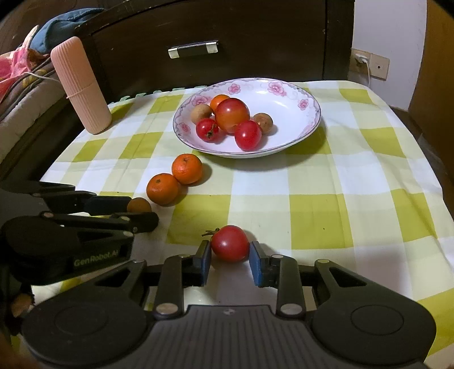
If the arm drove the camera straight at either of the metal handle or the red cherry tomato @ x=230, y=243 at the same speed, which would leave less time to stop before impact?
Answer: The red cherry tomato
If a printer prints this photo starting from its top edge, which of the red cherry tomato @ x=230, y=243 or the metal handle gets printed first?
Answer: The metal handle
